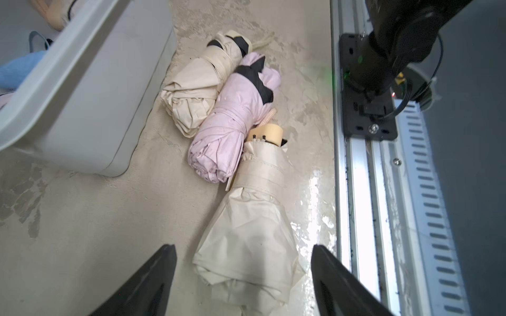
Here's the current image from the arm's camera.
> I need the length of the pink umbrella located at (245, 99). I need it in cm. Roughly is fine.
It's 16 centimeters long.
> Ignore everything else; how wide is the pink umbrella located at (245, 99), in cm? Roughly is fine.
The pink umbrella located at (245, 99): about 5 centimeters.
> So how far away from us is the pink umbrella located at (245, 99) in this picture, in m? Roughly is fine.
The depth is 0.22 meters.
